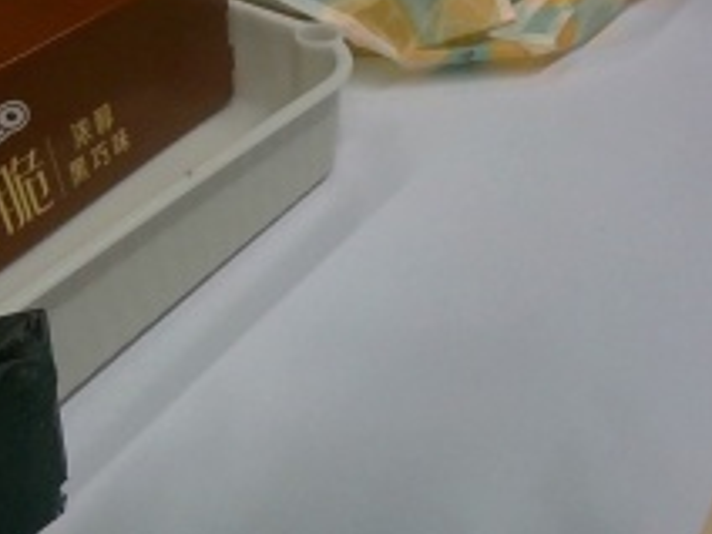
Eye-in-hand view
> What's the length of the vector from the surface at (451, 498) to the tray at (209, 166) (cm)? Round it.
roughly 10 centimetres
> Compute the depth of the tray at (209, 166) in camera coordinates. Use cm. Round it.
Depth: 19 centimetres.
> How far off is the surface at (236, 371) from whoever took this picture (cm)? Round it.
Somewhere near 19 centimetres.
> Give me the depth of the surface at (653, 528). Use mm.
The surface at (653, 528) sits about 161 millimetres away.
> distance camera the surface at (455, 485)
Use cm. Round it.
About 17 centimetres.
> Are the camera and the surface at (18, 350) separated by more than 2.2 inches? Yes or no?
Yes.
